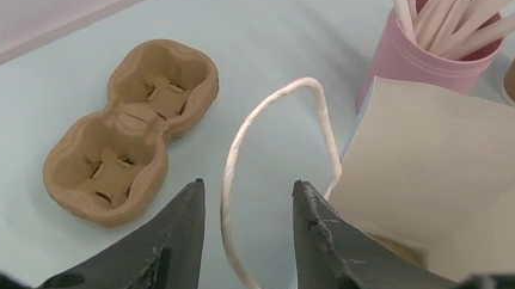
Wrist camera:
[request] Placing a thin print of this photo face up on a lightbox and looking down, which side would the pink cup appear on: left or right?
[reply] right
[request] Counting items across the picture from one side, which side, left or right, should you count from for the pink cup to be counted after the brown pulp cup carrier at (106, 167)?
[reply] left
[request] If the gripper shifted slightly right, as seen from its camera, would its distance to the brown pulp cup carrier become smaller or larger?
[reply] larger
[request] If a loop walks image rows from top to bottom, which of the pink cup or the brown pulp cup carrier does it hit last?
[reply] the brown pulp cup carrier
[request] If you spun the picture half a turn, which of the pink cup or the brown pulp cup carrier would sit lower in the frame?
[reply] the pink cup
